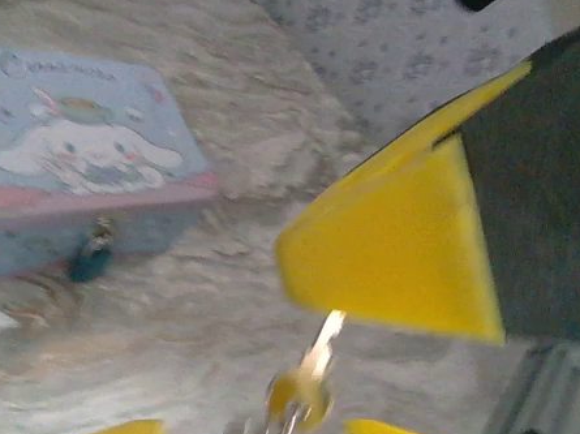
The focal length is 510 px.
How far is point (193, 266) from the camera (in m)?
0.418
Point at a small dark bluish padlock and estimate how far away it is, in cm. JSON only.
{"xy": [91, 258], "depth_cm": 33.5}
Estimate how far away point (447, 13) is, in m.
0.691
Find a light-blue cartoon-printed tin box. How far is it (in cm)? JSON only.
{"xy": [37, 147], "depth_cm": 29.9}
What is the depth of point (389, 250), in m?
0.091
